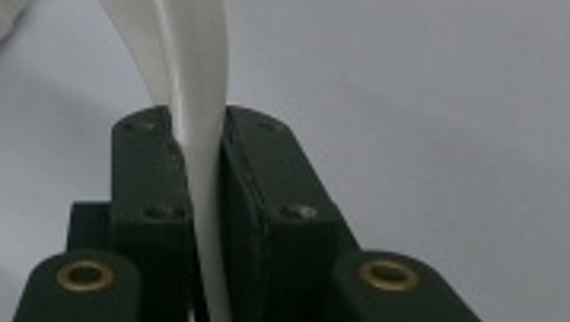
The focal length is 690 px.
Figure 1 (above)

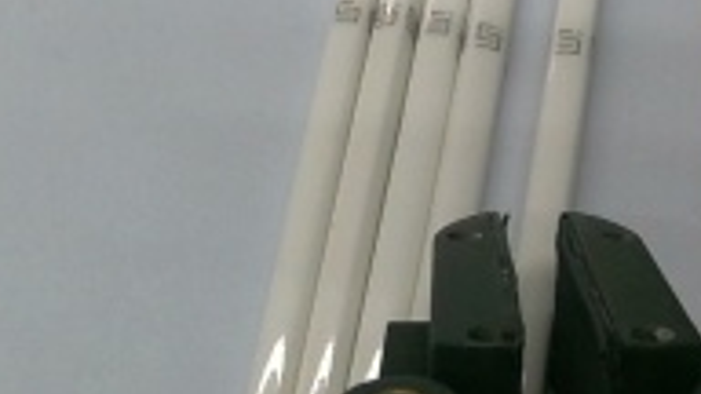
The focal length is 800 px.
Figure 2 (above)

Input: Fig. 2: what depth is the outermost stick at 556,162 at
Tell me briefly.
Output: About 125 mm.
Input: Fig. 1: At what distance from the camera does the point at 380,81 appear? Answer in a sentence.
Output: I'd estimate 171 mm.
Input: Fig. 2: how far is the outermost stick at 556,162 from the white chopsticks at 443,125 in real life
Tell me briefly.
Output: Just about 19 mm.
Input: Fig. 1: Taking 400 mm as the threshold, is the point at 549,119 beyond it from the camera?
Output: no
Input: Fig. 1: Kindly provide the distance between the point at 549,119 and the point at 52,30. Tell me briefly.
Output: About 124 mm apart.
